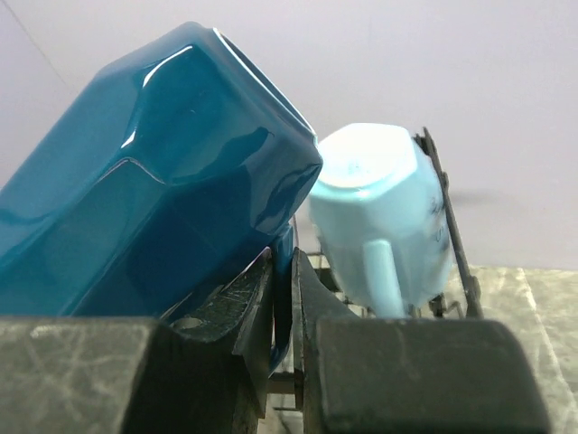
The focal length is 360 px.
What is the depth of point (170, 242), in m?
0.10
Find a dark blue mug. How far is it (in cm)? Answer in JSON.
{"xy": [154, 173], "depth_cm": 9.1}
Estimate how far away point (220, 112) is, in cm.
9.4
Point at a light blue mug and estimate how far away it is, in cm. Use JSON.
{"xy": [375, 203], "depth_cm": 17.1}
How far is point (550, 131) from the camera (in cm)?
33.2
